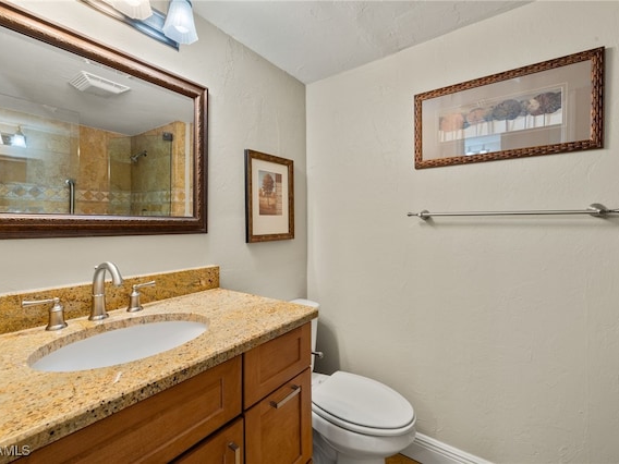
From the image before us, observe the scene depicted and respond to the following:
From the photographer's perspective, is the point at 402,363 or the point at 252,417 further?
the point at 402,363

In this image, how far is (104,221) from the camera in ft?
3.62

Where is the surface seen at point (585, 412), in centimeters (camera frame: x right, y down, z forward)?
(112, 73, 131)

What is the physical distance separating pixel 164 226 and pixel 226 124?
597 millimetres

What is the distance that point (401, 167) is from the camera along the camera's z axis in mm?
1732

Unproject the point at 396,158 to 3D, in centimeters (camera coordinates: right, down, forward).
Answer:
(47, -40, 175)

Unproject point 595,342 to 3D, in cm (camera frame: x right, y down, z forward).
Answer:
(114, 44, 129)

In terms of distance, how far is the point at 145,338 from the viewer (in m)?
1.06

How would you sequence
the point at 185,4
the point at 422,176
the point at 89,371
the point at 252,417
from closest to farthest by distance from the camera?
the point at 89,371 < the point at 252,417 < the point at 185,4 < the point at 422,176

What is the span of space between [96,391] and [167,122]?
3.42ft

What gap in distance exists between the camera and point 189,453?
0.74 metres

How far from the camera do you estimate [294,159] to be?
6.58ft

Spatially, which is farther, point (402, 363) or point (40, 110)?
point (402, 363)

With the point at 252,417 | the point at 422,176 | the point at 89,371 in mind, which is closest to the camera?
the point at 89,371

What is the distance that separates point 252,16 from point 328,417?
5.98 ft

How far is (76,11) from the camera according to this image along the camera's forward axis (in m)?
1.05

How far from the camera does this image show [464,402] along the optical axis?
1567mm

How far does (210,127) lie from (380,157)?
921 mm

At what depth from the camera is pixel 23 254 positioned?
0.95m

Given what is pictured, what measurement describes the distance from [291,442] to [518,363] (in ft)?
3.52

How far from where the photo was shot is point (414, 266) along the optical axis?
1.70 m

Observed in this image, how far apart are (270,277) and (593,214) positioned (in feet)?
4.87
